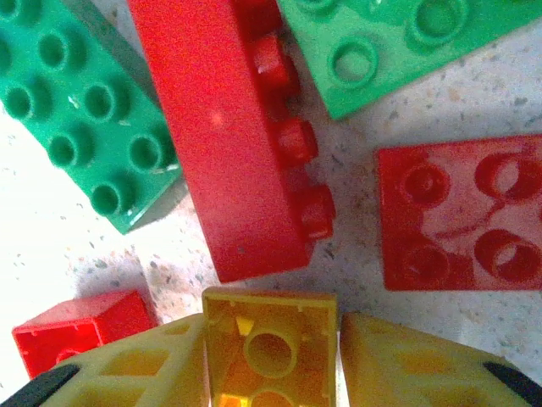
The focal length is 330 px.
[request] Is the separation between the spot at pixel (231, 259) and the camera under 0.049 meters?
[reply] no
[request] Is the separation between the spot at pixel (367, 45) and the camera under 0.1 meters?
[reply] yes
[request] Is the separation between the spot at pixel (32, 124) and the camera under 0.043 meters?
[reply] no
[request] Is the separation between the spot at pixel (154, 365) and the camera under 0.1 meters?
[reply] yes
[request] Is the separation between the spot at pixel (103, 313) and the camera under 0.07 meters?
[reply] no
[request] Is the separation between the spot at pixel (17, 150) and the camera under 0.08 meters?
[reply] no
